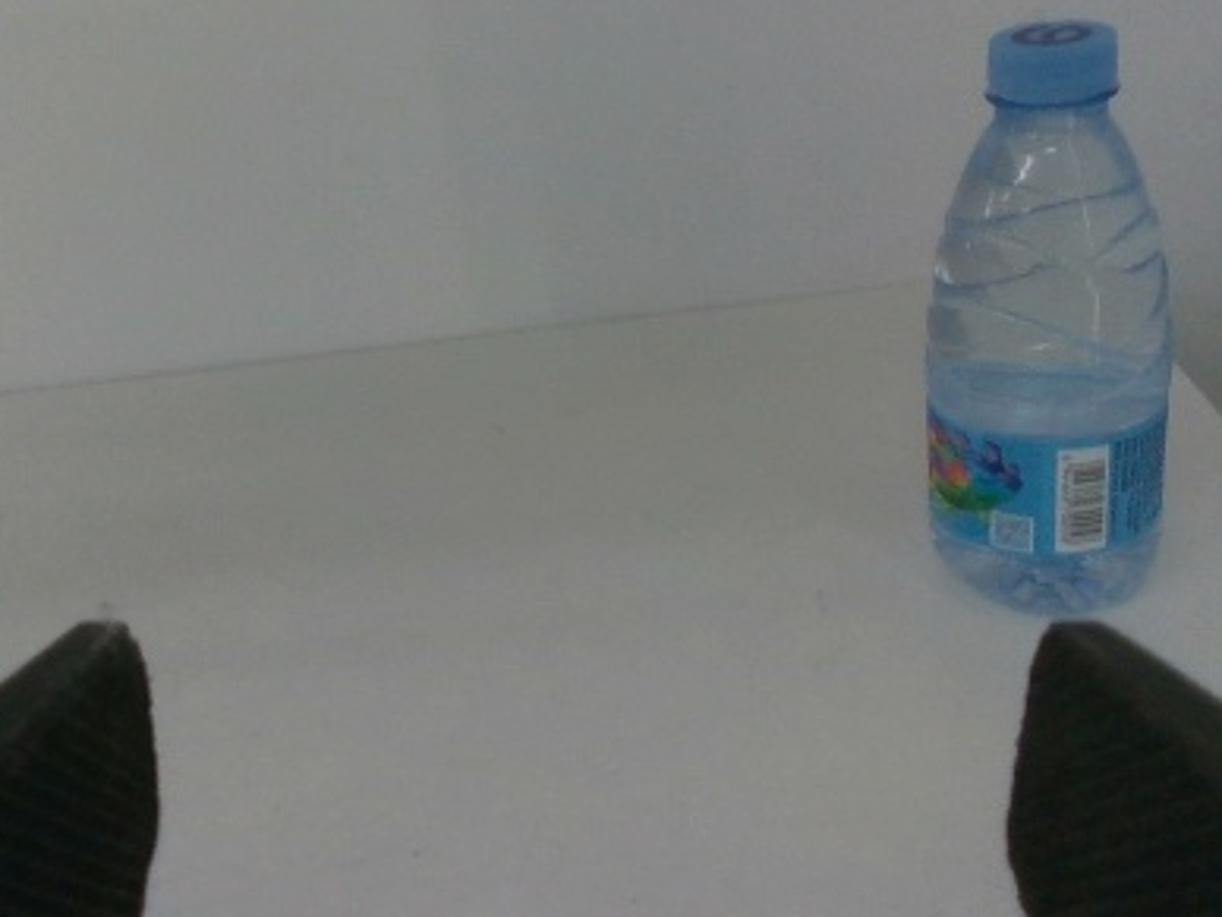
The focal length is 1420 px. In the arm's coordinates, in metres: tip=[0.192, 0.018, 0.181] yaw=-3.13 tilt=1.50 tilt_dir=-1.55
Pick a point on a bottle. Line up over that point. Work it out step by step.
Bottle: at (1053, 335)
Spot straight below the gripper: below the picture
Gap right in the picture ≈ 0.127 m
Gap up in the picture ≈ 0.252 m
Picture right, in the arm's axes = (cos(yaw), sin(yaw)) = (cos(-3.13), sin(-3.13)) = (-1.000, -0.012)
Picture up, in the arm's axes = (-sin(yaw), cos(yaw)) = (0.012, -1.000)
Move = gap right * picture right + gap up * picture up = 0.127 * (-1.000, -0.012) + 0.252 * (0.012, -1.000) = (-0.124, -0.254) m
New position = tip + move = (0.192, 0.018) + (-0.124, -0.254) = (0.068, -0.236) m
Distance to move = sqrt((-0.124)^2 + (-0.254)^2) = 0.283 m
Lined up before moving (within 0.02 m)? 0.283 >= 0.02, so no
